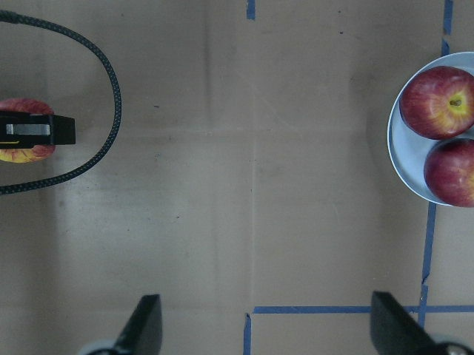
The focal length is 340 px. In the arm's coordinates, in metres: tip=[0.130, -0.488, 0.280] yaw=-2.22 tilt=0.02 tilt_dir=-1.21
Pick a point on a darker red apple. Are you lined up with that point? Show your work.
Darker red apple: pixel (449, 160)
Spot straight below the gripper: (247, 204)
Offset right in the picture ≈ 0.226 m
Offset up in the picture ≈ 0.052 m
Picture right, in the arm's axes = (cos(yaw), sin(yaw)) = (cos(-2.22), sin(-2.22)) = (-0.605, -0.797)
Picture up, in the arm's axes = (-sin(yaw), cos(yaw)) = (0.797, -0.605)
Move = offset right × picture right + offset up × picture up = 0.226 × (-0.605, -0.797) + 0.052 × (0.797, -0.605) = (-0.095, -0.212) m
New position = tip + move = (0.130, -0.488) + (-0.095, -0.212) = (0.035, -0.700) m
Distance to move = √((-0.095)² + (-0.212)²) = 0.232 m
Lined up (within 0.02 m)? 0.232 ≥ 0.02, so no
